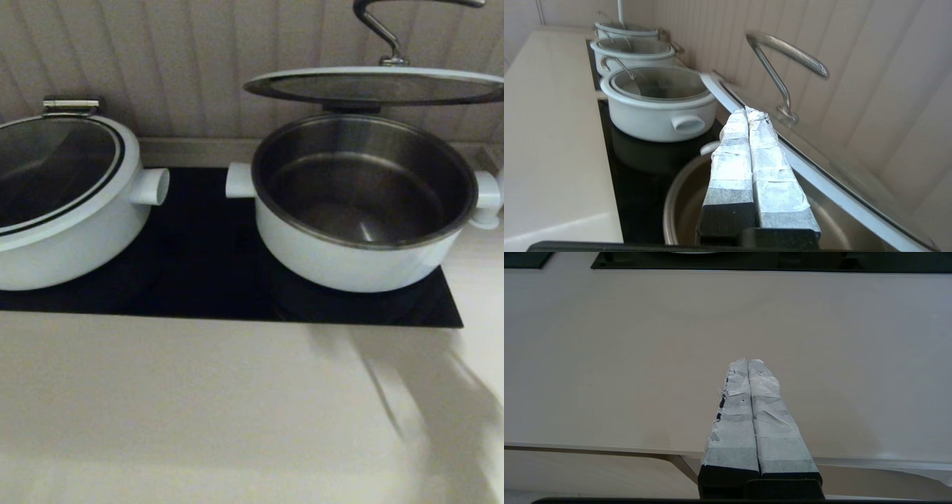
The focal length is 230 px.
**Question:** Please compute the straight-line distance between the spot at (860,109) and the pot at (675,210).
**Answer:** roughly 38.8 cm

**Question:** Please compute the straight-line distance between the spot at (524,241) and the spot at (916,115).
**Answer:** roughly 64.4 cm

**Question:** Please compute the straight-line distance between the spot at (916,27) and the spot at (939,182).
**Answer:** roughly 24.6 cm

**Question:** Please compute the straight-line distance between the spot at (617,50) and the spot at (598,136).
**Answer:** roughly 58.1 cm

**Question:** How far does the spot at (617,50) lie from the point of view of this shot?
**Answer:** roughly 101.2 cm

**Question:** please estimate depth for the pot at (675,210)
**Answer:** roughly 32.3 cm

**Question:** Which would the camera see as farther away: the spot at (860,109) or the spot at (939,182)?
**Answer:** the spot at (860,109)

